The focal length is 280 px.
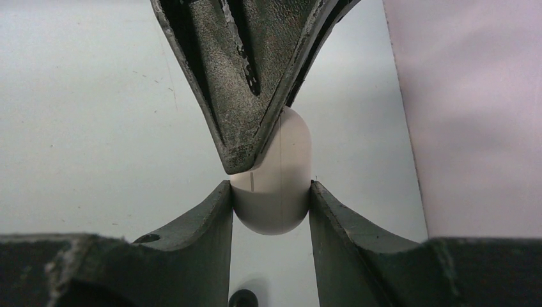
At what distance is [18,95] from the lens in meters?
0.293

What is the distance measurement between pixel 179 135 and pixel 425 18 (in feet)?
1.450

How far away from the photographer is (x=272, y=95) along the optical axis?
0.364 ft

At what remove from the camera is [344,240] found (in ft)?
0.247

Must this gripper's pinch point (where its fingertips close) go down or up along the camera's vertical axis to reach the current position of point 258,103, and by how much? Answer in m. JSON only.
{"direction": "up", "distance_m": 0.038}

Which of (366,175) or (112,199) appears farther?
(366,175)

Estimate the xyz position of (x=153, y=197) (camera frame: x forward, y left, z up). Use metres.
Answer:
(0.334, 0.146, -0.052)

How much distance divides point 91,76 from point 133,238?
0.197 m

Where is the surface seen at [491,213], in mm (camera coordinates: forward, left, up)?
(409, -328, -88)

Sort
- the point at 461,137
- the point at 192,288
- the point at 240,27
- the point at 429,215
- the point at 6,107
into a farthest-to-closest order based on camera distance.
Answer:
1. the point at 429,215
2. the point at 461,137
3. the point at 6,107
4. the point at 240,27
5. the point at 192,288

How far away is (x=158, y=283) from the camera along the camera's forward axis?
0.056 metres

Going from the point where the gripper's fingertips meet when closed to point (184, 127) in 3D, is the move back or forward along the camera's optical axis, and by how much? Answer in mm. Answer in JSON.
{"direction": "forward", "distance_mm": 206}

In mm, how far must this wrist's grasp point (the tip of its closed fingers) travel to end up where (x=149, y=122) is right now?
251

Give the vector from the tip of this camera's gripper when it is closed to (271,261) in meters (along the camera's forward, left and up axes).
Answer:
(0.233, 0.001, -0.131)

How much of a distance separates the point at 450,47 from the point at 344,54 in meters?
0.162

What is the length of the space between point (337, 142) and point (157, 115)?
268mm

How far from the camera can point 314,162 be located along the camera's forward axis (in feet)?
1.389

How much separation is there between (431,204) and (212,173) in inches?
15.55

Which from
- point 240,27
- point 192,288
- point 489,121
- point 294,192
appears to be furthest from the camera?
point 489,121

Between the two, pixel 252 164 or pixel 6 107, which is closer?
pixel 252 164

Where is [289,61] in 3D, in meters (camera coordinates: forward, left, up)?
(0.106, -0.006, 0.036)

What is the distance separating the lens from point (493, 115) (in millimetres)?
391

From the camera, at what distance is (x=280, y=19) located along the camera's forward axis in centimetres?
10.2

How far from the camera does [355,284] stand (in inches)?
2.59

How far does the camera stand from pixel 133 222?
1.061ft

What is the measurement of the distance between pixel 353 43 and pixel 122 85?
0.370m
